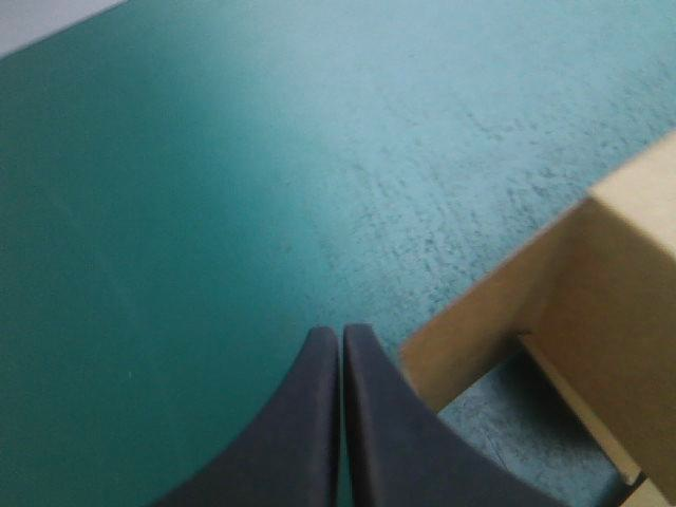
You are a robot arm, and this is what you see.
The surface at column 435, row 447 lies at roughly 0.071 m from the camera.
The surface at column 619, row 141 lies at roughly 0.397 m from the camera.
The surface at column 432, row 207 lies at roughly 0.402 m from the camera.
